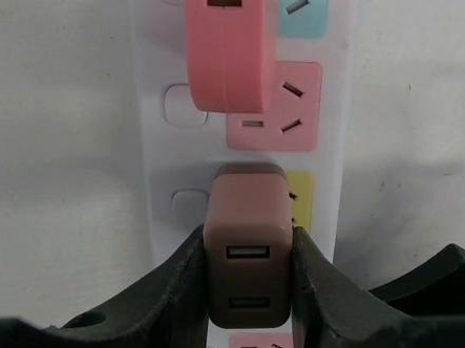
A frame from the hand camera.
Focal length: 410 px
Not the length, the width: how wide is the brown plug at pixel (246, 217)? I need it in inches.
About 1.0 in
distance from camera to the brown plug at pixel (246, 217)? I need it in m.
About 0.119 m
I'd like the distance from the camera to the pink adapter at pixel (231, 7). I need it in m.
About 0.098 m
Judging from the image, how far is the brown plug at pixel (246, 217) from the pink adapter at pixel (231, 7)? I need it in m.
About 0.057 m
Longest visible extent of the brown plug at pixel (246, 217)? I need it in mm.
About 55 mm
